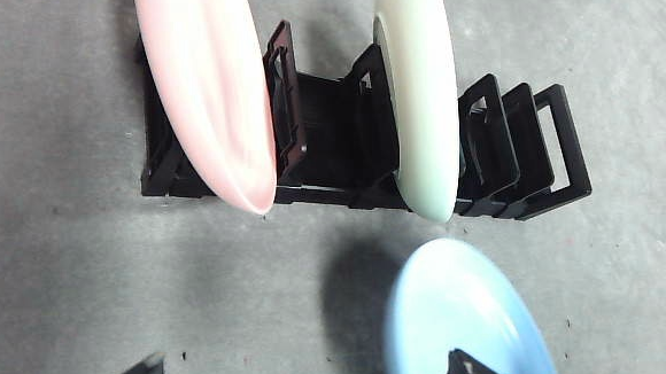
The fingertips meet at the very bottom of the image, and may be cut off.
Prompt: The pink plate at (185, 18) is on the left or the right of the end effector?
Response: left

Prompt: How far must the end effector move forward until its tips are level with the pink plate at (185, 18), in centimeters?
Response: roughly 15.6 centimeters

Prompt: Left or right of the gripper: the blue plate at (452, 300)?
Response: right

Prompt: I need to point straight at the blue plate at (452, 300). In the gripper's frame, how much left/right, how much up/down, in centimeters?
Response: right by 12.0 centimeters; down by 12.6 centimeters

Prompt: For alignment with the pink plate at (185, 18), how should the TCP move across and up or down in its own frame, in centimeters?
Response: left by 5.7 centimeters; up by 8.3 centimeters

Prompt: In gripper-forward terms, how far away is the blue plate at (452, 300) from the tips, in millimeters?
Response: roughly 285 millimeters

